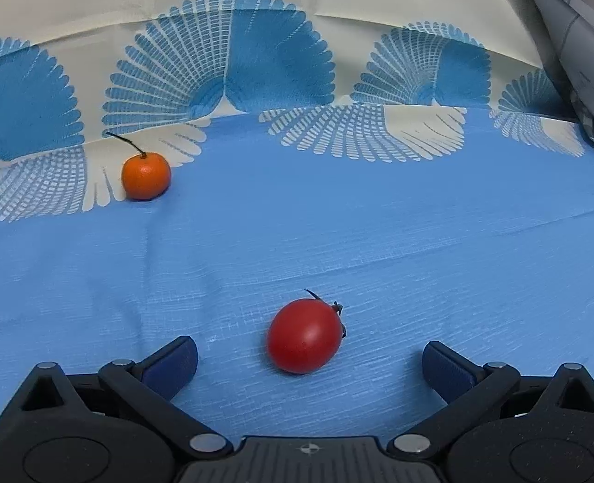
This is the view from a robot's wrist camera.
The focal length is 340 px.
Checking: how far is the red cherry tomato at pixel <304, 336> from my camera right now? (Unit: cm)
Approx. 13.1 centimetres.
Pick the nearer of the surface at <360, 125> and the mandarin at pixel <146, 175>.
The mandarin at pixel <146, 175>.
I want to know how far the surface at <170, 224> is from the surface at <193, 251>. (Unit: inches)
Approx. 1.3 inches.
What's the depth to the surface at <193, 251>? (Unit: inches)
Approx. 7.7 inches.
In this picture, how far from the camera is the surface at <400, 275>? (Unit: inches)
Approx. 7.3 inches.
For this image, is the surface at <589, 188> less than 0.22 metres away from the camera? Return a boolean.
False
